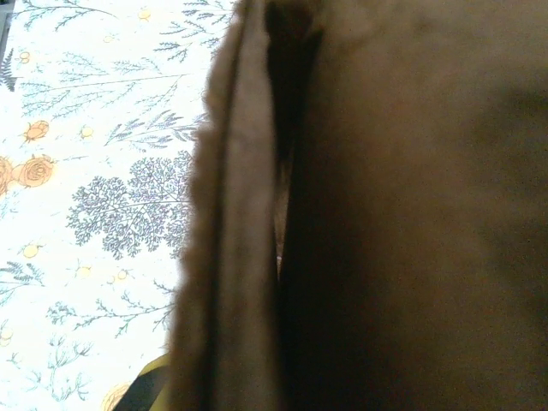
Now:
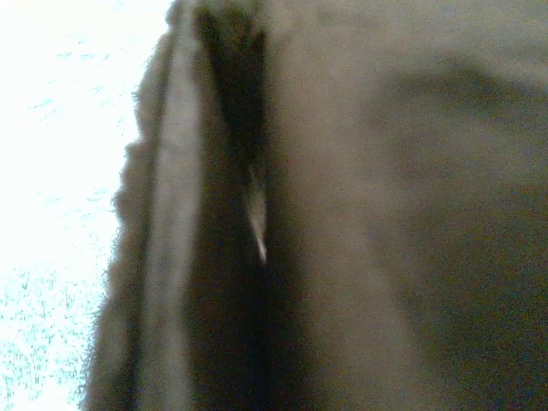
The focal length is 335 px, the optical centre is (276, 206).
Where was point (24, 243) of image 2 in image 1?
[151, 145]
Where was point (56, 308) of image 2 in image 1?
[171, 194]
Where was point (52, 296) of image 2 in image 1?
[168, 185]
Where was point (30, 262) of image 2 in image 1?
[155, 159]
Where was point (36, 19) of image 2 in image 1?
out of view
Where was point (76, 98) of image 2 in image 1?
[197, 46]
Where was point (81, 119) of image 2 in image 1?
[200, 62]
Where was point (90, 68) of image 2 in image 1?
[209, 24]
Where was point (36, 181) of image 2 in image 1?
[163, 103]
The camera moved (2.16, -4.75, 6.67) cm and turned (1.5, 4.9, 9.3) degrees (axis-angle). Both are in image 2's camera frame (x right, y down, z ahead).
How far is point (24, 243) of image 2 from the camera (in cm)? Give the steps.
Match in image 1: (151, 145)
Lens distortion: small
Corrected for the turn = (151, 145) rotated by (-1.5, -4.9, -9.3) degrees = (110, 176)
Parallax in x = 110 - 24 = 86 px
Pixels from centre = 110 - 276 = -166 px
Depth = (focal length * move right - pixels from centre * move ahead) / parallax = (335 * 2.16 - (-166) * 6.67) / 86 = (723.6 - (-1107.22)) / 86 = 1830.82 / 86 = 21.3 cm
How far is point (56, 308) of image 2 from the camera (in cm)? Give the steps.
Match in image 1: (171, 194)
Lens distortion: small
Corrected for the turn = (171, 194) rotated by (-1.5, -4.9, -9.3) degrees = (139, 223)
Parallax in y = 223 - 308 = -85 px
Pixels from centre = 223 - 206 = 17 px
Depth = (focal length * move down - pixels from centre * move ahead) / parallax = (335 * (-4.75) - 17 * 6.67) / (-85) = (-1591.25 - 113.39) / (-85) = -1704.64 / (-85) = 20.1 cm
